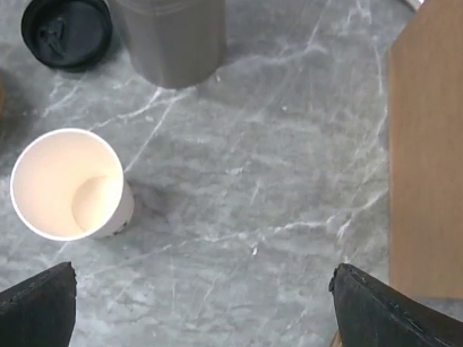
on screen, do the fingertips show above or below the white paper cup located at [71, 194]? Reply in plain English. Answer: The fingertips appear below the white paper cup located at [71, 194] in the camera image.
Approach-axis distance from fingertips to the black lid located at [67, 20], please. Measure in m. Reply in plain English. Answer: The approach depth from the fingertips to the black lid located at [67, 20] is about 0.377 m.
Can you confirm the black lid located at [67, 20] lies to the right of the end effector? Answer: No
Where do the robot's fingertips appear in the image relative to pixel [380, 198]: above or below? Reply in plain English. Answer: In the image, the robot's fingertips are below pixel [380, 198].
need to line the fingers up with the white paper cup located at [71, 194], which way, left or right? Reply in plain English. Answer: To bring the tool in line with the white paper cup located at [71, 194], nudge it left.
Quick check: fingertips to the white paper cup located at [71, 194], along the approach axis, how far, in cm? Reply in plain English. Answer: The along-axis distance from the fingertips to the white paper cup located at [71, 194] works out to 21.7 cm.
